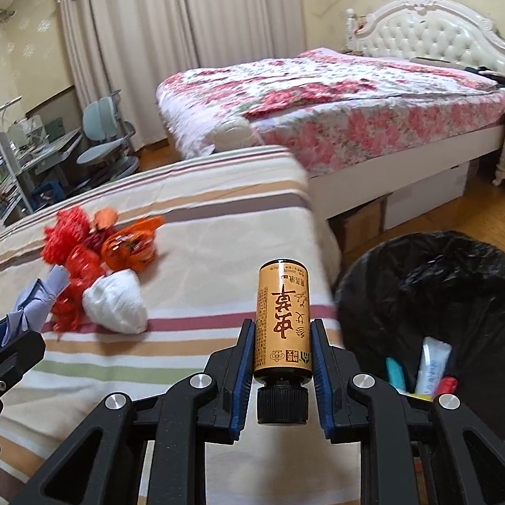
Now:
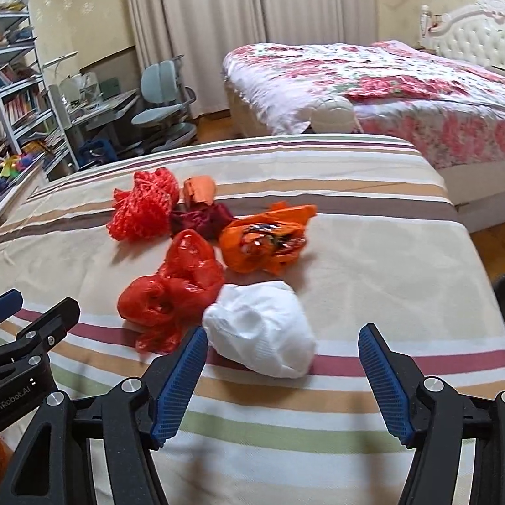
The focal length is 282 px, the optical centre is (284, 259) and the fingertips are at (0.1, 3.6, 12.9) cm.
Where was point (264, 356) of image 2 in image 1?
[108, 315]
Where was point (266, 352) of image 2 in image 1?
[108, 312]
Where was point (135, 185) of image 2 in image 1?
[57, 222]
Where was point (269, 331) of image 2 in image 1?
[109, 298]
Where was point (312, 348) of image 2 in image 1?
[144, 311]
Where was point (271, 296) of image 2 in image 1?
[116, 278]
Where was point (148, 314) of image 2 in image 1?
[58, 305]
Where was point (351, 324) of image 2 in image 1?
[181, 297]
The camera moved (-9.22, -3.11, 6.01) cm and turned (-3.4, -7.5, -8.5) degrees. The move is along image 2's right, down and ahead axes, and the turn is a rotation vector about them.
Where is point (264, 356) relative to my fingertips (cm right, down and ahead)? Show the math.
Same point in image 1: (108, 315)
Lens distortion: too large to triangulate
Depth by eye ~ 11.8 cm
Right of the camera = (x - centre x) * depth / focal length = (264 - 284) * 11.8 / 282 = -0.8 cm
Down from the camera = (y - centre y) * depth / focal length = (356 - 259) * 11.8 / 282 = 4.1 cm
From the fingertips = (right, down, depth) - fingertips = (-0.8, 4.1, 11.8) - (0.1, 3.6, 12.9) = (-0.9, 0.5, -1.1) cm
Between the fingers? yes
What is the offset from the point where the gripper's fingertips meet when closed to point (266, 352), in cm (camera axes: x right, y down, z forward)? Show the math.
Same point in image 1: (108, 312)
Lens distortion: too large to triangulate
Depth by eye ~ 11.8 cm
Right of the camera ~ -0.8 cm
Down from the camera ~ 4.1 cm
From the fingertips = (right, down, depth) - fingertips = (-0.8, 4.1, 11.8) - (0.1, 3.6, 12.9) = (-0.9, 0.5, -1.1) cm
Between the fingers? yes
